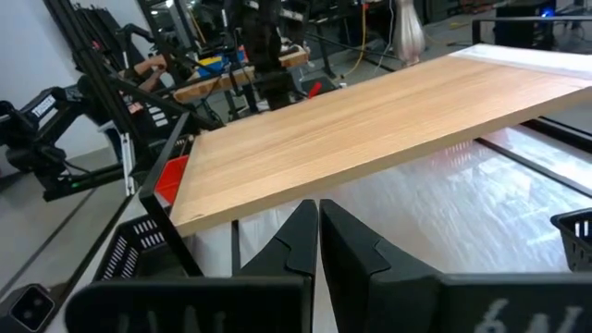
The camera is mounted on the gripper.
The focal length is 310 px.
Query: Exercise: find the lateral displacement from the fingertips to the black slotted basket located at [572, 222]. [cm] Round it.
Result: 22cm to the right
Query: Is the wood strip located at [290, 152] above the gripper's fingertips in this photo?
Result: Yes
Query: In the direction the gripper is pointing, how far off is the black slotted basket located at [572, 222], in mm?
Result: ~130mm
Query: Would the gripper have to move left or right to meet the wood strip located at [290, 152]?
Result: Left
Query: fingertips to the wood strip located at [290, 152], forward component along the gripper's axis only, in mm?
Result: ~168mm
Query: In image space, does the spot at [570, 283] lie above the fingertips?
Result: No
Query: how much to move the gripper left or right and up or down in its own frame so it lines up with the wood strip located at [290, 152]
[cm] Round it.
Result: 2cm to the left, 3cm down
